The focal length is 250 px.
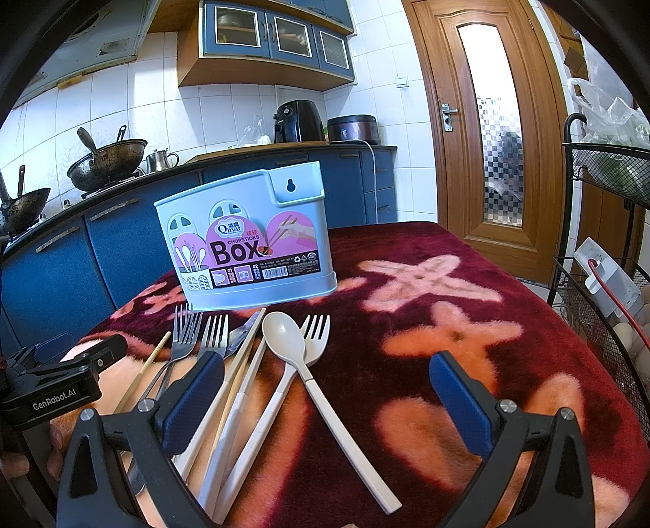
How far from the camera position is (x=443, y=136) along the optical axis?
3.802 feet

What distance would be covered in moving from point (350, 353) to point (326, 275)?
0.11m

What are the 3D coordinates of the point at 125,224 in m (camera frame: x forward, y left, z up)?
(0.493, 0.534, 0.153)

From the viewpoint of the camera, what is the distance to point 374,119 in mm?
1255

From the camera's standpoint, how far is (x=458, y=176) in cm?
122.2

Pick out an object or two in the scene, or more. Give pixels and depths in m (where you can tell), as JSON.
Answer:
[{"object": "black wire rack", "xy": [611, 160]}, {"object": "beige plastic fork", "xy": [315, 337], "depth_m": 0.186}, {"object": "beige plastic spoon", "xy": [284, 337], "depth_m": 0.179}, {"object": "wooden door", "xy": [479, 122], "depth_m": 0.979}]

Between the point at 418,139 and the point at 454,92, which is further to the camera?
the point at 418,139

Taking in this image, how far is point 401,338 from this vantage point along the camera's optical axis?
0.566ft

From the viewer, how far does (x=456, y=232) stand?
1382mm

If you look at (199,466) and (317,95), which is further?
(317,95)

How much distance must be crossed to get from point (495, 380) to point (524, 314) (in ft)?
0.29

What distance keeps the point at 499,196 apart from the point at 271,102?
1.47m

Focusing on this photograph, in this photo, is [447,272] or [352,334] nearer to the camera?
[352,334]

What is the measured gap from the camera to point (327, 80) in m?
1.24

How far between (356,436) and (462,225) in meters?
1.54

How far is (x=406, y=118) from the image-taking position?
4.097 ft

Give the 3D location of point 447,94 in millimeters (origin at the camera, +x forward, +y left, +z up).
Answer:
(1004, -700, 1081)

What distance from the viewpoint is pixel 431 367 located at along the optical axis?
0.353ft
